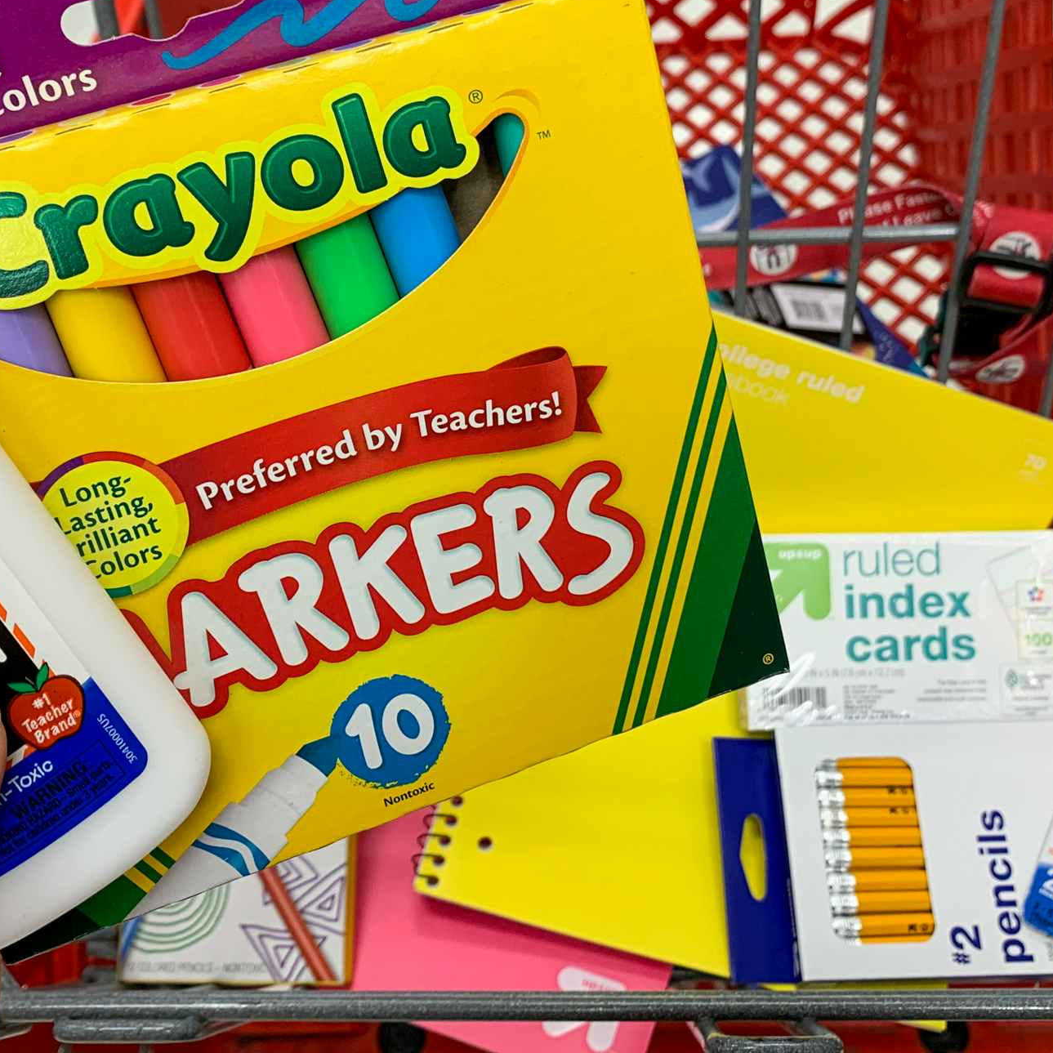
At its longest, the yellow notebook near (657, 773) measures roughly 0.253 m.
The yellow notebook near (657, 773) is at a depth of 0.549 m.
